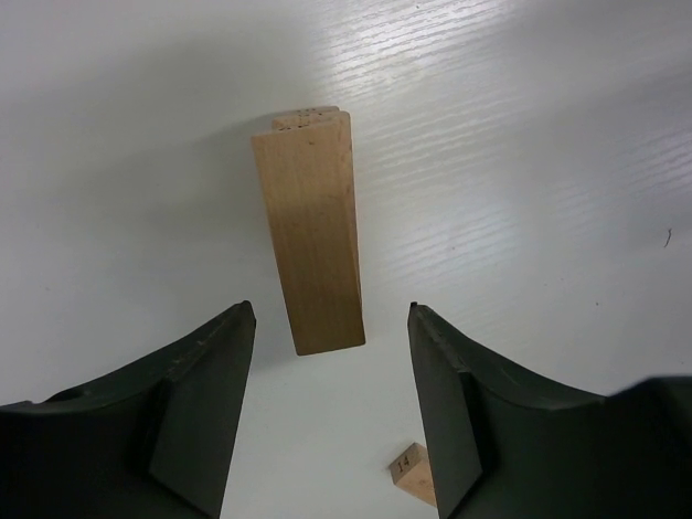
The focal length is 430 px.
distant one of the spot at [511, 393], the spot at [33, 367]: The spot at [33, 367].
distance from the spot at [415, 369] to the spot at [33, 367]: 20 centimeters.
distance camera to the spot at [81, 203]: 19 centimeters.
